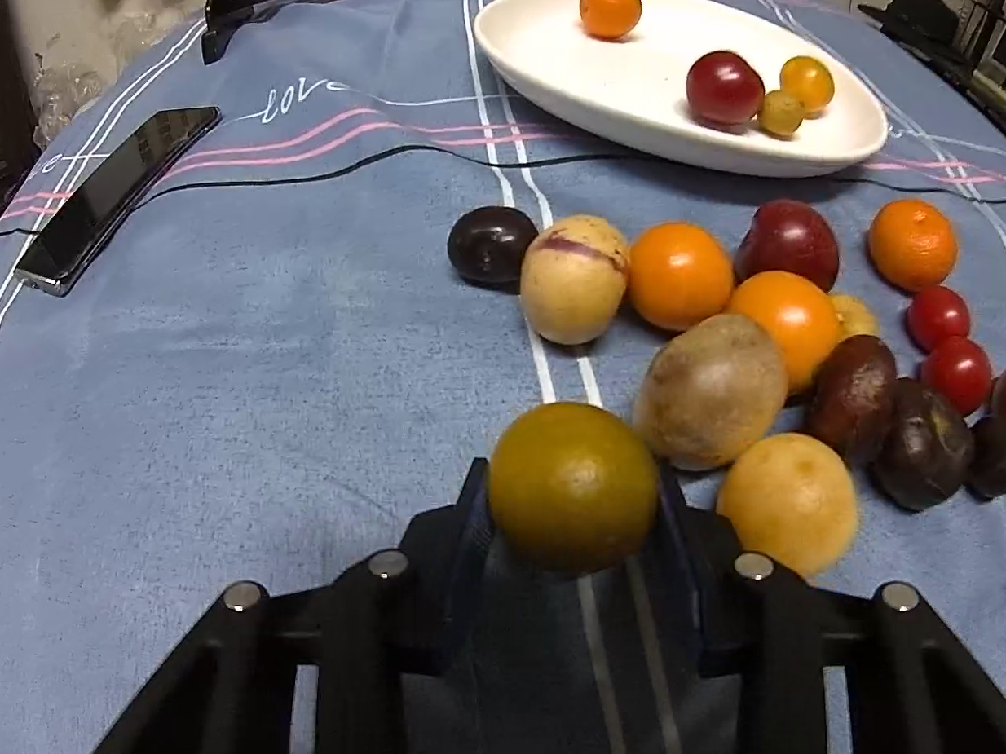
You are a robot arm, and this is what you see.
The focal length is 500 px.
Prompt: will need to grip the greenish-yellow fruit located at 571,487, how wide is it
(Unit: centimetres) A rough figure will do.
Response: ~4 cm.

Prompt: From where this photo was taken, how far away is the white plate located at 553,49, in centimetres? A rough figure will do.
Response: ~29 cm.

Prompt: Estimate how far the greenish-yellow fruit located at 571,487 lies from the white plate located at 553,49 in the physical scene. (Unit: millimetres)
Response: ~290 mm.

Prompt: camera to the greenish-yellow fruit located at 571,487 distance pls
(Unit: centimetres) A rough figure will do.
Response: ~10 cm.

